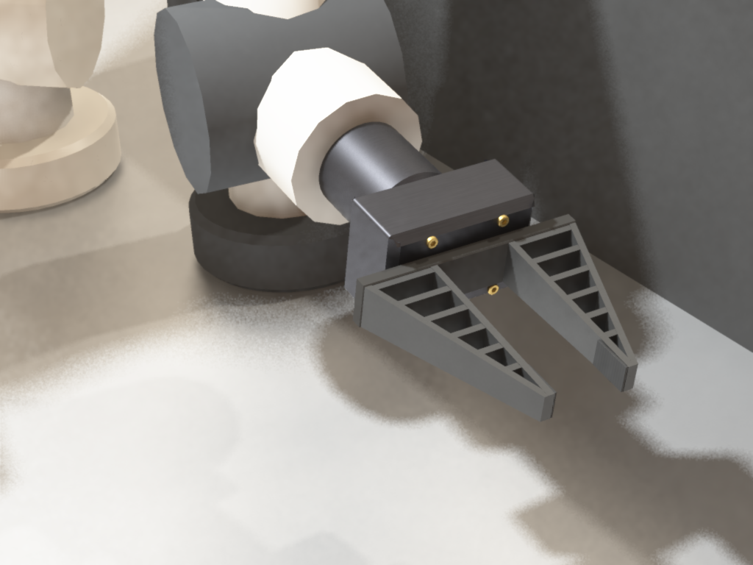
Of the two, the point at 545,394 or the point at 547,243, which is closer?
the point at 545,394

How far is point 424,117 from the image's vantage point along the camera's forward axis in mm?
1133

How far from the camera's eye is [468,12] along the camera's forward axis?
3.456ft

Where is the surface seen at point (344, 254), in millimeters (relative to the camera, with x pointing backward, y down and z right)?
(-1003, -15, -17)

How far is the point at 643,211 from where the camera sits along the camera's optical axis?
97.3cm

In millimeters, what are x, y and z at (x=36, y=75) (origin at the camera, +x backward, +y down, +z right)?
(-1076, -119, -195)

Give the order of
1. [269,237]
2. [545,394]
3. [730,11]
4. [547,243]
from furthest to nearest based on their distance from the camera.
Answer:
[269,237] → [730,11] → [547,243] → [545,394]

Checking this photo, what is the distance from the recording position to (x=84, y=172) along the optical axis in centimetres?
111.2

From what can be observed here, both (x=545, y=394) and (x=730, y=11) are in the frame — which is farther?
(x=730, y=11)

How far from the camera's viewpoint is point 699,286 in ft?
3.12

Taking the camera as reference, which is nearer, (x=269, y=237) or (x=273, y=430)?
(x=273, y=430)

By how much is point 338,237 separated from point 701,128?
205 millimetres

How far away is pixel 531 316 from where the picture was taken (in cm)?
97.4

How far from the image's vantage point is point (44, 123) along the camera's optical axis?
1110 mm

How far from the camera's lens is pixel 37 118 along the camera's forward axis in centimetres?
110.6

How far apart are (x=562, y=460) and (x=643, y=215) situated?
170 millimetres

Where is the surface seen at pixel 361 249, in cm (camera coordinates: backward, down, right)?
(-74.8, -1.3, -0.6)

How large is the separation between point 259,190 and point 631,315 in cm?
20.8

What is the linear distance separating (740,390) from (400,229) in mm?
252

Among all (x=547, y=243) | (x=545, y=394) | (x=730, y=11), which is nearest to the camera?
(x=545, y=394)

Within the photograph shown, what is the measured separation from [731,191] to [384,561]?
0.835 feet

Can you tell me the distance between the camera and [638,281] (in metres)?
1.00

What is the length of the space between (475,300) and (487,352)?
0.959 feet
